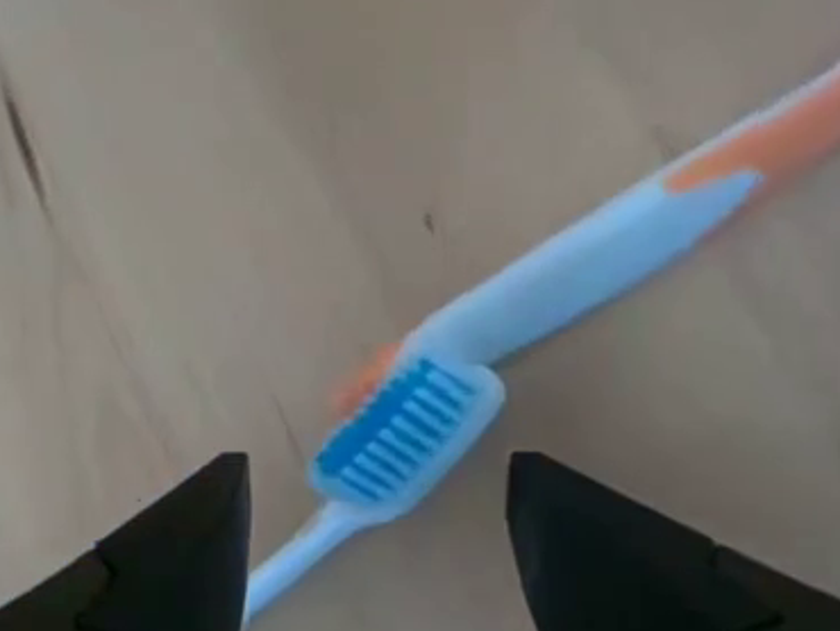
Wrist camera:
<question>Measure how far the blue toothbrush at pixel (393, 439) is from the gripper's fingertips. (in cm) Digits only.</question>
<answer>0.7</answer>
